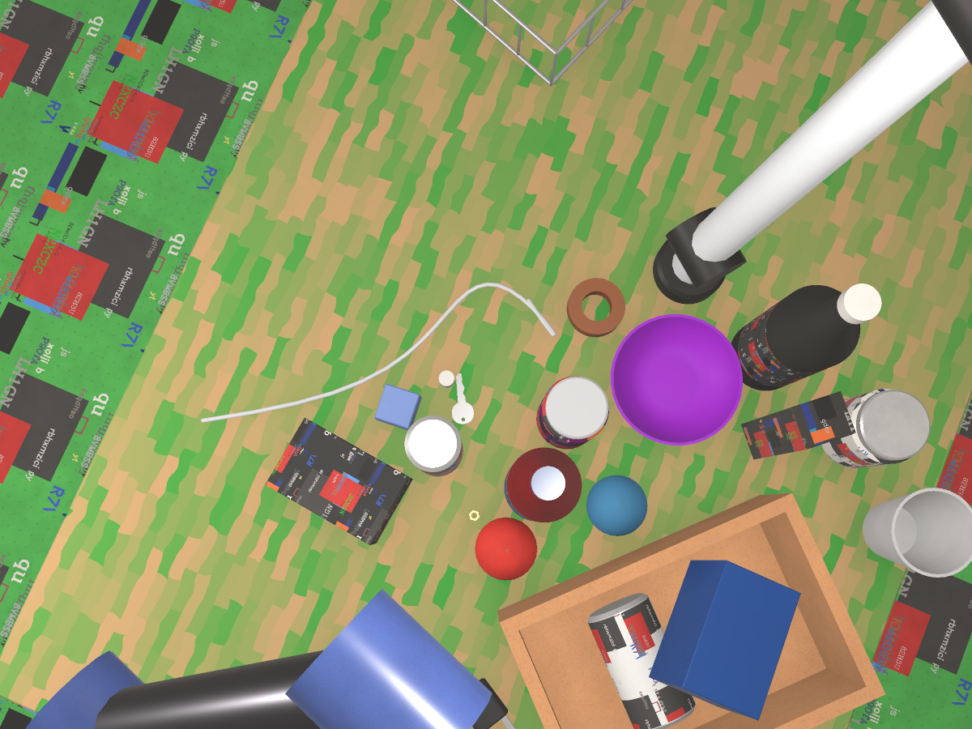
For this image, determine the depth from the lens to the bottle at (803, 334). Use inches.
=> 37.5 in, roughly.
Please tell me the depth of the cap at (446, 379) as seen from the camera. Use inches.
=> It's roughly 45.1 in from the lens.
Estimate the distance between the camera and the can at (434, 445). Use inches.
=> Close to 40.1 in.
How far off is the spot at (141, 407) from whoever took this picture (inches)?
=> I'd say 45.5 in.
